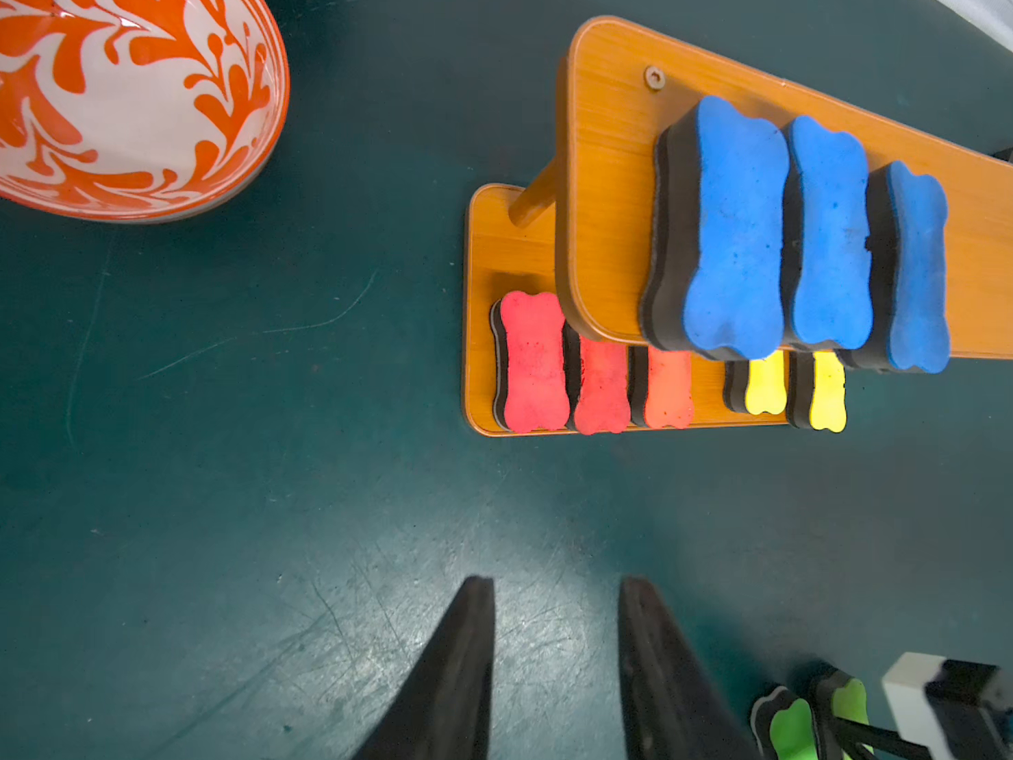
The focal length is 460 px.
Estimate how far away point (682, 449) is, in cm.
31.6
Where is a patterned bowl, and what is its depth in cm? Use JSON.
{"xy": [97, 71], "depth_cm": 18.9}
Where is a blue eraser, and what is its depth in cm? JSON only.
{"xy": [828, 294], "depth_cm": 14.5}
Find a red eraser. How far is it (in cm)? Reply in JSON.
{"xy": [531, 405], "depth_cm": 24.3}
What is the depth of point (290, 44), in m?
0.235
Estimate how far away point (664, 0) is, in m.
0.338
